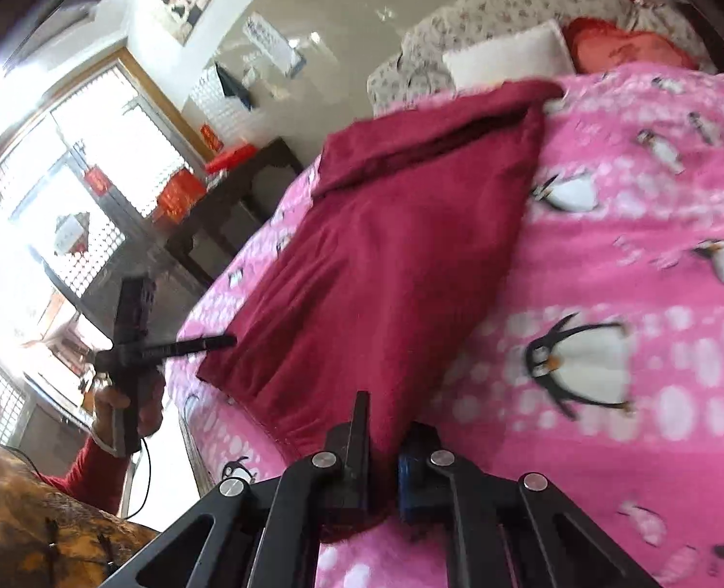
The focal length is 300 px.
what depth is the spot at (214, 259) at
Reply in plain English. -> About 216.8 cm.
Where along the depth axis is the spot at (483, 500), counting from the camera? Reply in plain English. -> Close to 5.6 cm.
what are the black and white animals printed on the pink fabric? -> they're cartoon penguins.
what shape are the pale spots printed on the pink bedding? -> round or oval
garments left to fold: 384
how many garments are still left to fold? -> there are 384 garments left to fold.
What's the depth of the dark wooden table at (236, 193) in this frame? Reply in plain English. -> I'd say 161.4 cm.
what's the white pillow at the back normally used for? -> it's normally used for resting your head or leaning on.
